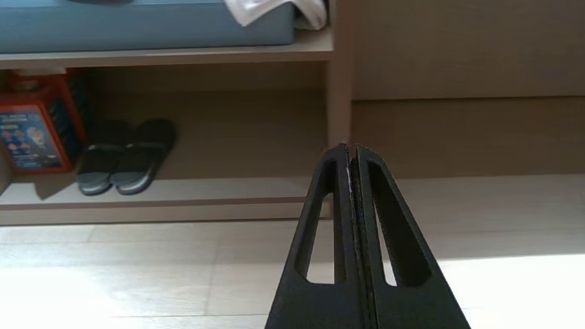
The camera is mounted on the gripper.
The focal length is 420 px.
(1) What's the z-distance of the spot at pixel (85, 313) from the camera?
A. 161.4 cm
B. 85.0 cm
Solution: B.
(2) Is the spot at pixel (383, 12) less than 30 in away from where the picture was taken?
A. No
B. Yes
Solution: A.
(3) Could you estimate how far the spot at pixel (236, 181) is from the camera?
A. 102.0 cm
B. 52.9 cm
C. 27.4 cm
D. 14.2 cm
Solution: A.
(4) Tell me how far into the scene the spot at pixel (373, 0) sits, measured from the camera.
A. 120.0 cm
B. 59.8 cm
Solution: A.
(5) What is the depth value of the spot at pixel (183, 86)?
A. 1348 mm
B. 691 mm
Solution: A.
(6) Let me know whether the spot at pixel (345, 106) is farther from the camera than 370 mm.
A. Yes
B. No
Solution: A.
